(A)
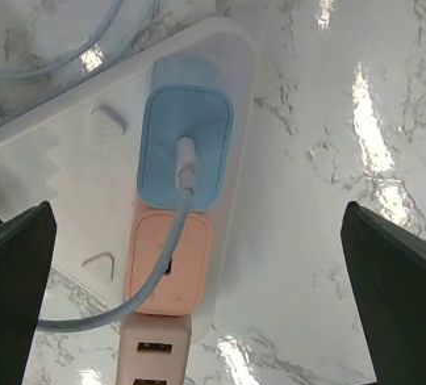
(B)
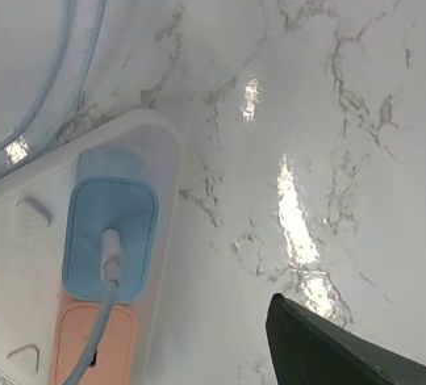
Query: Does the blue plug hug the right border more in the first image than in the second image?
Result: Yes.
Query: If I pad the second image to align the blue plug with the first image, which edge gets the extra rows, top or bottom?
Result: Bottom.
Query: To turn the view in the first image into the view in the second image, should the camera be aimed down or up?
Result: Up.
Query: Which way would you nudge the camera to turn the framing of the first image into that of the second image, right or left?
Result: Right.
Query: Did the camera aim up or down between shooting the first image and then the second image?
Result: Up.
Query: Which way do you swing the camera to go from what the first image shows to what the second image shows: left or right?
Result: Right.
